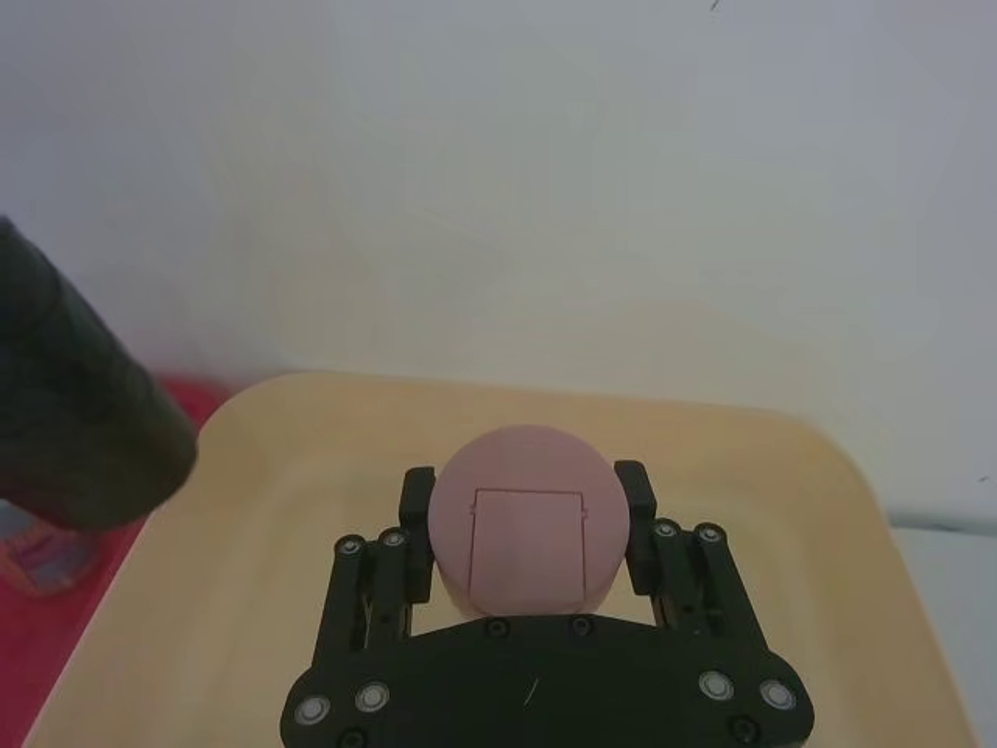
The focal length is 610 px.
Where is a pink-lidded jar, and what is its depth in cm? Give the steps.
Position in the image: (522, 538)
Endpoints: (429, 520), (628, 520)
Size in pixels = 628 - 429 = 199 px
Real size: about 4.9 cm
Distance = focal length * real size / size in pixels = 610 * 4.9 / 199 = 15.0 cm
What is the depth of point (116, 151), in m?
0.279
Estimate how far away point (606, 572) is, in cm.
14.5
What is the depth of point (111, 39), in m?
0.244
